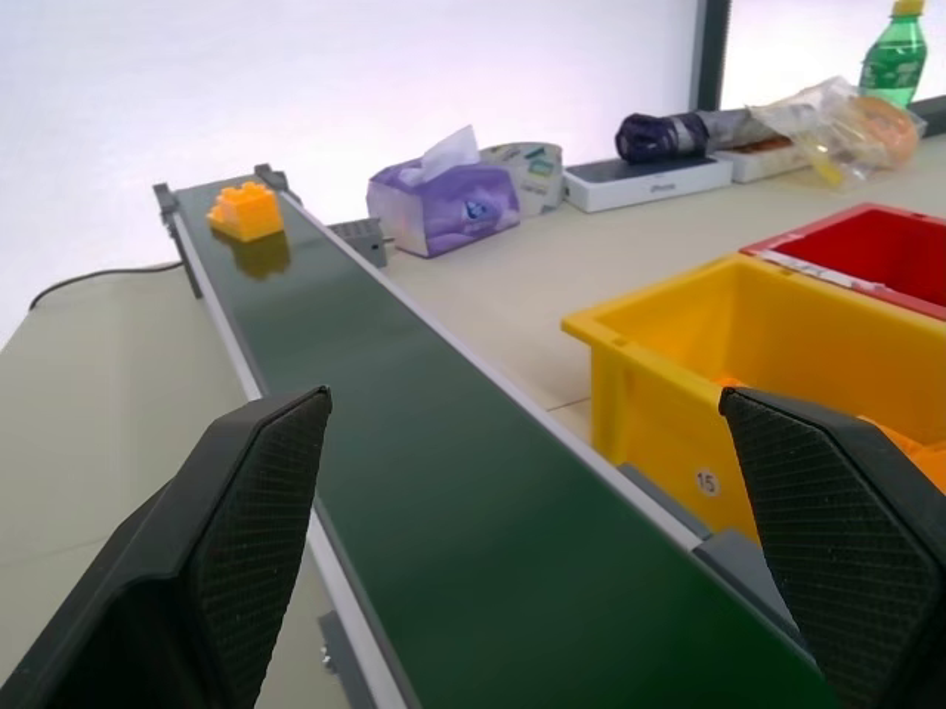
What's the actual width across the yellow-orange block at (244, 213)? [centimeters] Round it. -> The yellow-orange block at (244, 213) is roughly 4 centimeters across.
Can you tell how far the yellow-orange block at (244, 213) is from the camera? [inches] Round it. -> The estimated depth of the yellow-orange block at (244, 213) from the camera is 16 inches.
